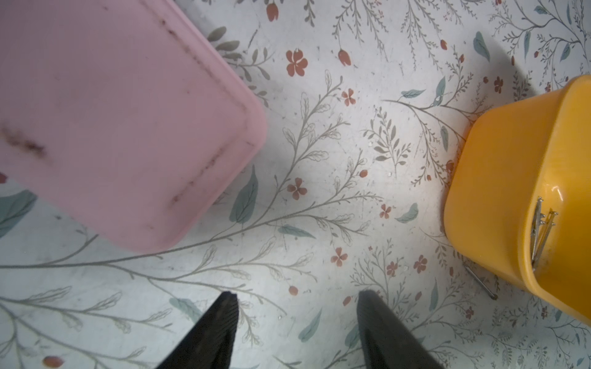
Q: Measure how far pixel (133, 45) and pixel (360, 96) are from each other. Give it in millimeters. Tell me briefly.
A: Pixel (133, 45) and pixel (360, 96) are 138 millimeters apart.
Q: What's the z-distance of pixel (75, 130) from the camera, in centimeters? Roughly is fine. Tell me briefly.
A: Pixel (75, 130) lies at roughly 8 centimeters from the camera.
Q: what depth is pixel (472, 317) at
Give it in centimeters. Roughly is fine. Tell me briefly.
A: The range from the camera to pixel (472, 317) is 23 centimeters.
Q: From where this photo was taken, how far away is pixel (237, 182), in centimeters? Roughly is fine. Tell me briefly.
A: Pixel (237, 182) is at a depth of 13 centimeters.
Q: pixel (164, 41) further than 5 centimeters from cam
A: Yes
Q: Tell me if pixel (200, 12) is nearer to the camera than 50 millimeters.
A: No
